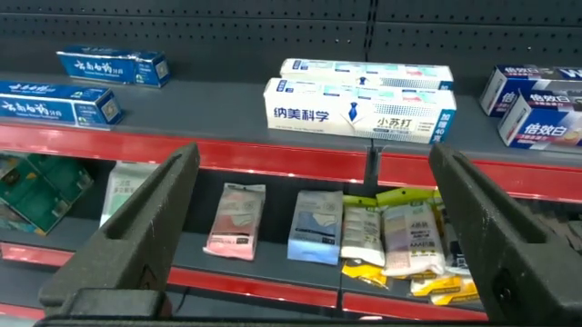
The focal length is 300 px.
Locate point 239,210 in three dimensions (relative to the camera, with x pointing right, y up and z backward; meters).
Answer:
(-0.126, -0.121, -0.760)

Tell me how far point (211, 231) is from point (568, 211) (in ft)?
2.966

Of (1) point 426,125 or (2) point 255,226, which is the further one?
(2) point 255,226

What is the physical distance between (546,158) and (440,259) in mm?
346

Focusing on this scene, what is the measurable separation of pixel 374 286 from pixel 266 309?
18.12 inches

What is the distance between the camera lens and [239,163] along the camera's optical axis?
38.2 centimetres

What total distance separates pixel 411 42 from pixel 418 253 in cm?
42.8

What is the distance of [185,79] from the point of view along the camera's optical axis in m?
0.505

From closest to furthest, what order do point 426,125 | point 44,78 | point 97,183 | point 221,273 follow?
point 426,125 < point 44,78 < point 221,273 < point 97,183

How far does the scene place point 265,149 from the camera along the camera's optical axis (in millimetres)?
368

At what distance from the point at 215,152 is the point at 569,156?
41.4cm

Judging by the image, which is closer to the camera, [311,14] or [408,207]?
[311,14]

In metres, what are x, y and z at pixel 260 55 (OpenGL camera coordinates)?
(-0.055, 0.204, -0.573)

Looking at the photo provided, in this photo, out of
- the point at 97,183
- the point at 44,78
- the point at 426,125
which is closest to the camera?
the point at 426,125

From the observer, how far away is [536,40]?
0.515 metres

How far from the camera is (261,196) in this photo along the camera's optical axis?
80.3 centimetres

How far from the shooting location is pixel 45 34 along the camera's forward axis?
0.685 metres

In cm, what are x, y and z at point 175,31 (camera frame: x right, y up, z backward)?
(-23.1, 26.7, -61.1)

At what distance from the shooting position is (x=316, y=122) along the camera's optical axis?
0.367m

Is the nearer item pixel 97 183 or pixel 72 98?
pixel 72 98

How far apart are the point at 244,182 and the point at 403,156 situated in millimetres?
589

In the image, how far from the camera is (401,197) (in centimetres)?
76.8

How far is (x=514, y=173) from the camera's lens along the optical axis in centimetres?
33.8
